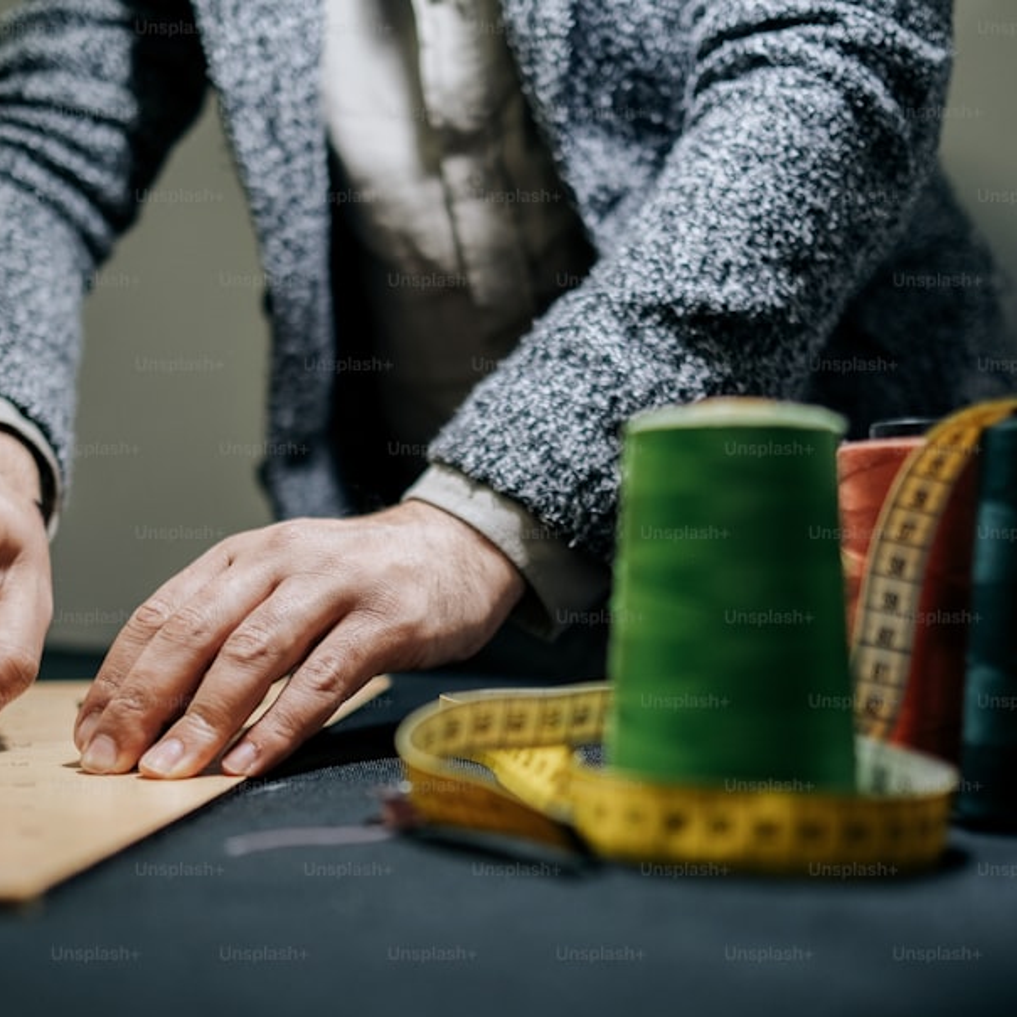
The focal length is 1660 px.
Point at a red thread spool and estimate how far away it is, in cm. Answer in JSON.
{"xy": [938, 590], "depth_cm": 53.4}
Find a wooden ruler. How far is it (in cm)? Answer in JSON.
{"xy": [56, 802], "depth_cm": 54.9}
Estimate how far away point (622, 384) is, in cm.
68.4
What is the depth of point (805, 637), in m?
0.468
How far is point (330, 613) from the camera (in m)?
0.634
